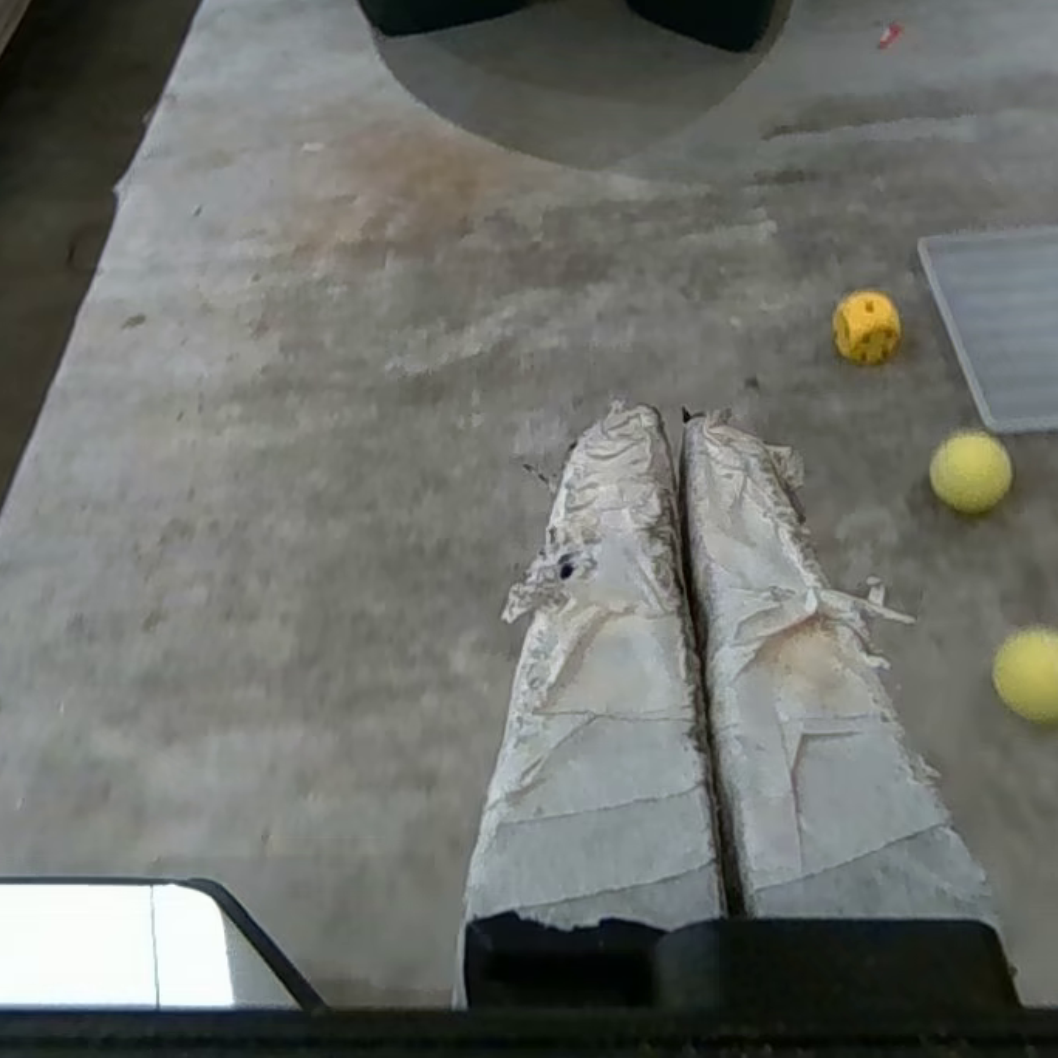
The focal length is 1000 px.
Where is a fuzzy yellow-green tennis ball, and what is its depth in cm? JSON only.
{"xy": [1040, 661], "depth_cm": 72.1}
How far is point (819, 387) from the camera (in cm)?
97.0
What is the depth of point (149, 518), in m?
0.939
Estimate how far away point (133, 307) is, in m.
1.124
